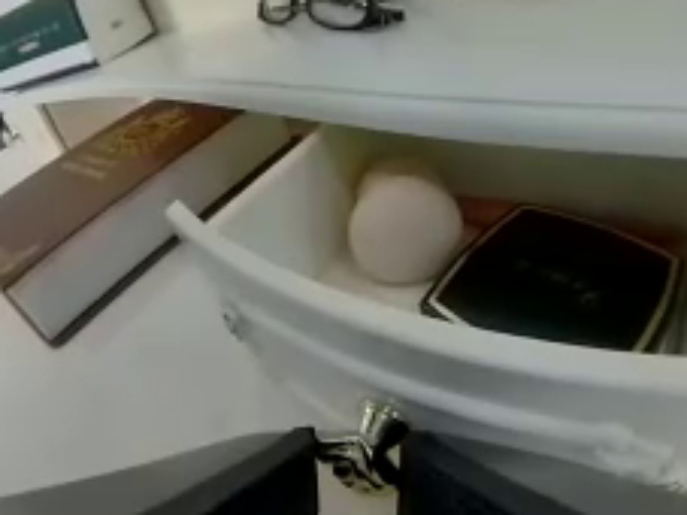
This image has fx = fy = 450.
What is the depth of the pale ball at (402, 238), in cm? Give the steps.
Actual size ≈ 5.3 cm
Opposite edges: (388, 287), (423, 171)
Size in the image = √((423 - 388)² + (287 - 171)²) = 121 px
Depth = focal length · actual size / size in the image = 450 · 5.3 / 121 = 19.7 cm
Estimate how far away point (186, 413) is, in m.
0.183
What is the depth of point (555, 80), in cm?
12.3
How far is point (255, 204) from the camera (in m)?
0.179
